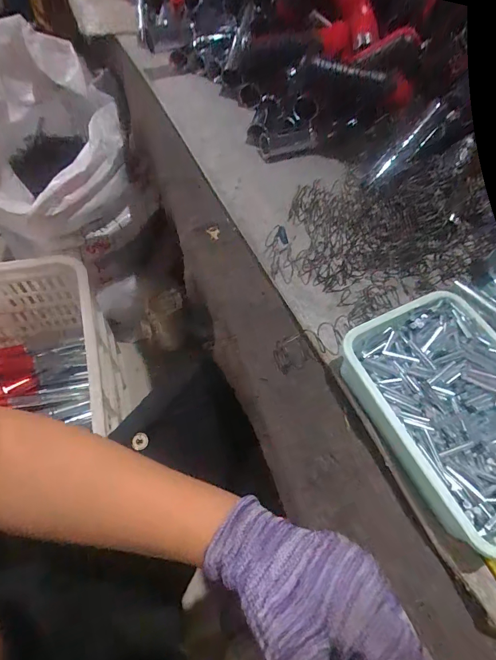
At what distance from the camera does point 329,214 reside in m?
0.399

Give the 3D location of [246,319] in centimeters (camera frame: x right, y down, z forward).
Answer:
(-0.1, -0.9, 33.4)

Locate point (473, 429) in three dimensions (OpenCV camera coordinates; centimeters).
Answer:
(16.0, 7.1, 26.9)

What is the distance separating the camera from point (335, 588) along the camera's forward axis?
0.196 meters

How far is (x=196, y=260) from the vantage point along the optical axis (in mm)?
388

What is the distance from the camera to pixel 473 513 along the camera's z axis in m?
0.241

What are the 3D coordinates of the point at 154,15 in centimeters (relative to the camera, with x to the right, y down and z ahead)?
(-14.1, -47.9, 57.9)

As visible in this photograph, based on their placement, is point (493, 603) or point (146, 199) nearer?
point (493, 603)

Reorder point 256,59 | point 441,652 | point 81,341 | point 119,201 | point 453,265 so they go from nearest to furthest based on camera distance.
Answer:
point 441,652 → point 453,265 → point 256,59 → point 119,201 → point 81,341

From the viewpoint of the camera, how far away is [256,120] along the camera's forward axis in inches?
17.66

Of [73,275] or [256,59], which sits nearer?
[256,59]

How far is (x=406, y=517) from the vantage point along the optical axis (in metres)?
0.271

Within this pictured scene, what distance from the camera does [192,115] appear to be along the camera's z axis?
486 millimetres

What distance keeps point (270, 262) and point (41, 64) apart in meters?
0.701

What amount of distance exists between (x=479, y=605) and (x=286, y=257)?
0.996 feet

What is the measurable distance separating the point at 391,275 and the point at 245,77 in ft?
1.015

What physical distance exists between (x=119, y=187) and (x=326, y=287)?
49.0cm

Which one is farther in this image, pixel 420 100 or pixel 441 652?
pixel 420 100

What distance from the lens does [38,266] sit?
0.675 m

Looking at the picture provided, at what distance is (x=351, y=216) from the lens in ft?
1.310

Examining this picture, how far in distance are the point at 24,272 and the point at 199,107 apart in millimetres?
431

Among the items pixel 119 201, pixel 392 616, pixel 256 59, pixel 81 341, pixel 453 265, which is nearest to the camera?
pixel 392 616

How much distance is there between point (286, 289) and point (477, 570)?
0.840ft
